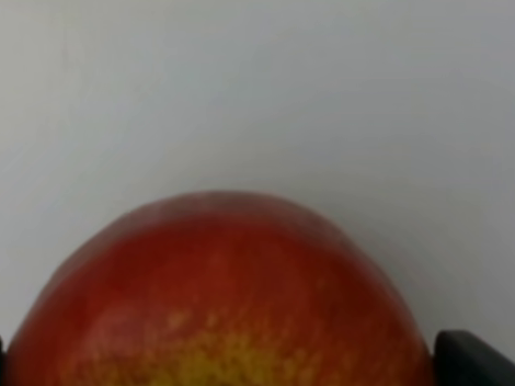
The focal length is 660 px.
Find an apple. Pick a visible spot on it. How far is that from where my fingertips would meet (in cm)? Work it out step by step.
Where the fingertips would meet: at (225, 368), depth: about 12.0 cm
Apple: at (216, 337), depth: about 9.7 cm
Forward = object depth - fingertip depth = 9.7 - 12.0 = -2.3 cm
Right of the fingertips: about -0.2 cm
Down from the fingertips: about -1.0 cm
Straight-line distance = sqrt(forward^2 + right^2 + down^2) = sqrt((-2.3)^2 + (-0.2)^2 + (-1.0)^2) = 2.5 cm
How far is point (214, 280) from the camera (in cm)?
9.9
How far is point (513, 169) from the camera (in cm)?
16.0
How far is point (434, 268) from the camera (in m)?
0.16
